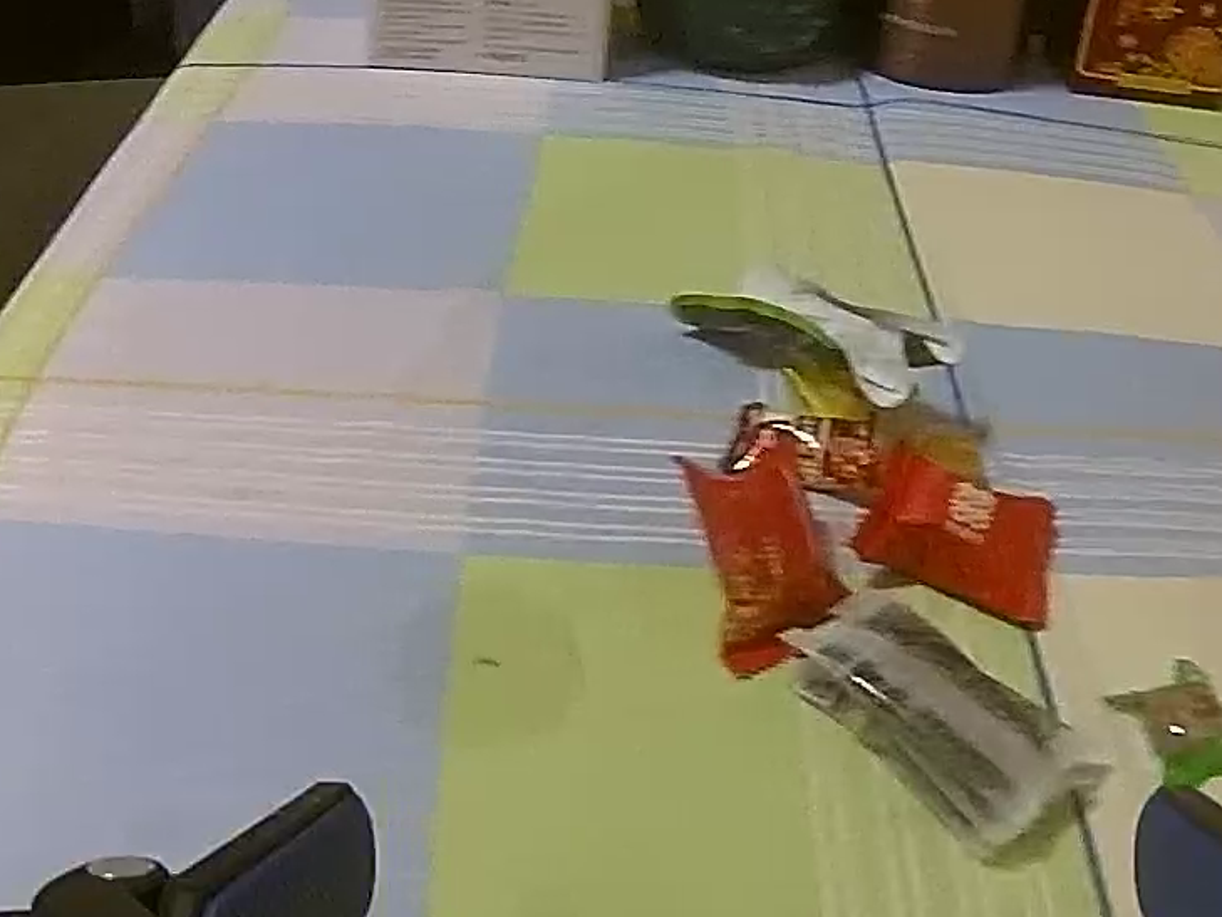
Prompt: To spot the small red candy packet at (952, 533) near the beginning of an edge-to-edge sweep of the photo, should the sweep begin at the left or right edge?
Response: right

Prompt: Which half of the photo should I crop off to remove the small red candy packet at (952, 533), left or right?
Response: right

